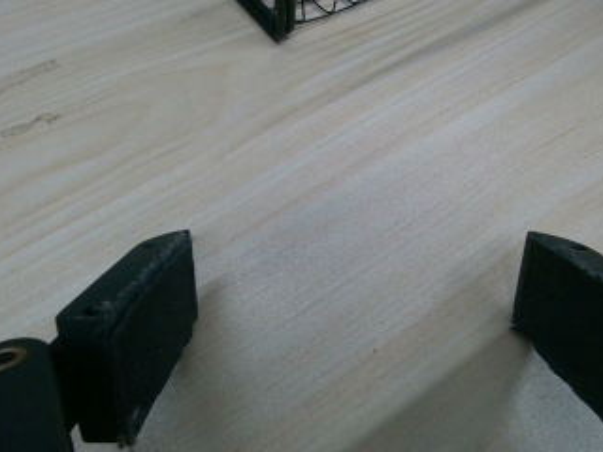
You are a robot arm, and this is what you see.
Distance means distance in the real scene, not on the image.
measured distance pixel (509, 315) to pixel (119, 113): 14 cm
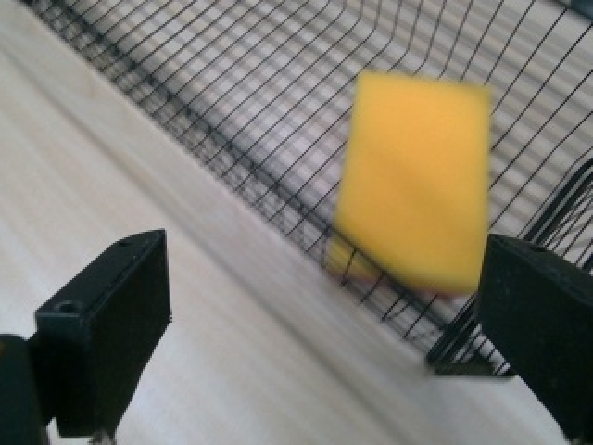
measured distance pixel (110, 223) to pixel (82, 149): 5 cm
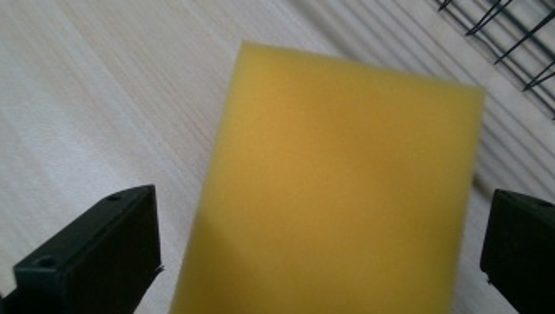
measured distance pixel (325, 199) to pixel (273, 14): 8 cm
